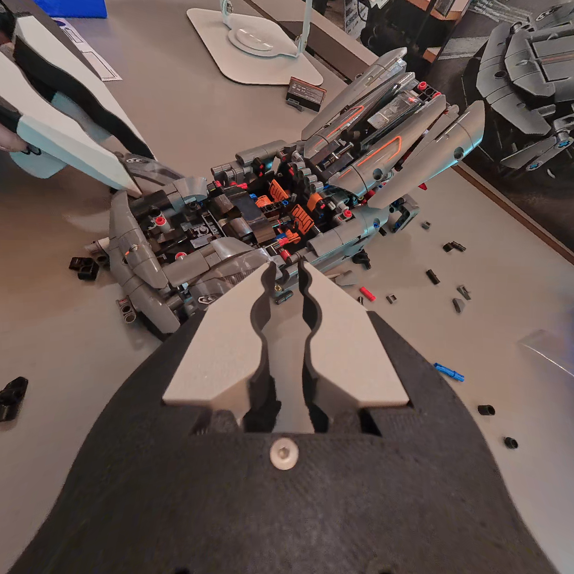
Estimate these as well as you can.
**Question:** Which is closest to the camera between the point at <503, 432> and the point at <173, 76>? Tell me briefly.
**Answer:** Closer: the point at <503, 432>

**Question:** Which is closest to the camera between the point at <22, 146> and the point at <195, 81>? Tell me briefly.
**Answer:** Closer: the point at <22, 146>

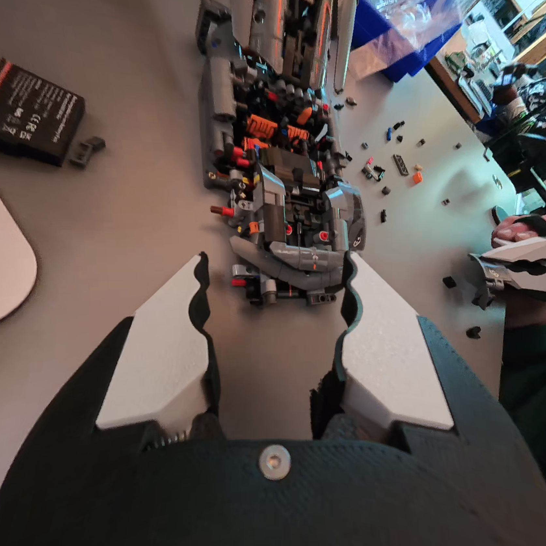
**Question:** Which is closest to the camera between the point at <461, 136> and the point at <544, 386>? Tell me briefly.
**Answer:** Closer: the point at <544, 386>

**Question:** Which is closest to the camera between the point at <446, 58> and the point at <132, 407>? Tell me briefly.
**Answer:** Closer: the point at <132, 407>

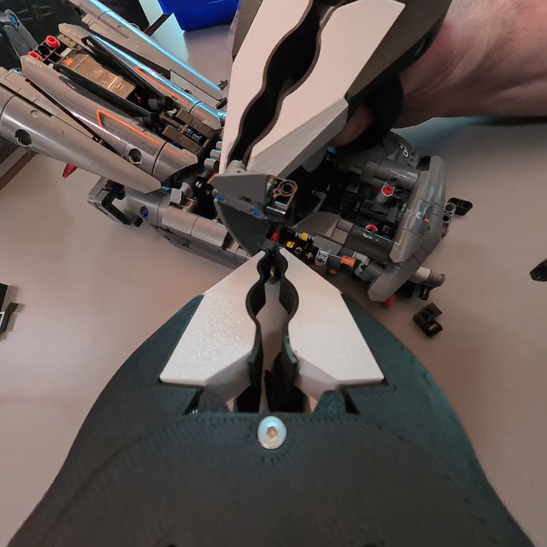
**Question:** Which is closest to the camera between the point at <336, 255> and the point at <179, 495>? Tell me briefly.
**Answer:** Closer: the point at <179, 495>

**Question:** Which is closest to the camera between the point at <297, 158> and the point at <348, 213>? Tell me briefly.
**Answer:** Closer: the point at <297, 158>

